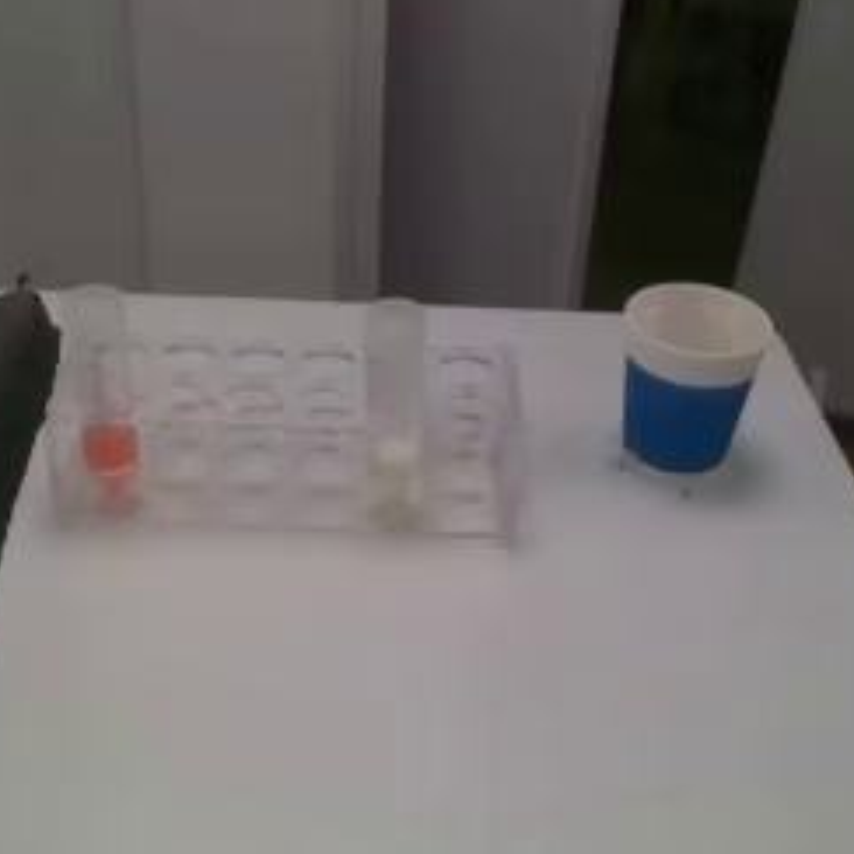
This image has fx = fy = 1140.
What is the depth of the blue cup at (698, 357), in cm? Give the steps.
Real size: about 10.3 cm
Endpoints: (698, 285), (698, 474)
Apparent size = 474 - 285 = 189 px
Depth = focal length * real size / apparent size = 1140 * 10.3 / 189 = 62.1 cm
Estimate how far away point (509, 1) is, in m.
1.262
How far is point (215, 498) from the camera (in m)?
0.593
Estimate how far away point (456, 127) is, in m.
1.375
